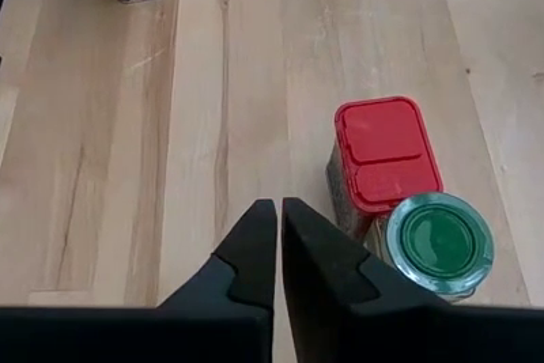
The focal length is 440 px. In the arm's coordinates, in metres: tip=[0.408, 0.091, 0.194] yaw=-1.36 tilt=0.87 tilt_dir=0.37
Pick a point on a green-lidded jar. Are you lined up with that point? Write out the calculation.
Green-lidded jar: at (435, 239)
Going straight down, the gripper lands at: (306, 314)
Offset right in the picture ≈ 0.061 m
Offset up in the picture ≈ 0.017 m
Picture right, in the arm's axes = (cos(yaw), sin(yaw)) = (cos(-1.36), sin(-1.36)) = (0.209, -0.978)
Picture up, in the arm's axes = (-sin(yaw), cos(yaw)) = (0.978, 0.209)
Move = offset right × picture right + offset up × picture up = 0.061 × (0.209, -0.978) + 0.017 × (0.978, 0.209) = (0.029, -0.056) m
Goal = tip + move = (0.408, 0.091) + (0.029, -0.056) = (0.437, 0.035) m
Distance to move = √(0.029² + (-0.056)²) = 0.063 m
Lined up (within 0.02 m)? 0.063 ≥ 0.02, so no
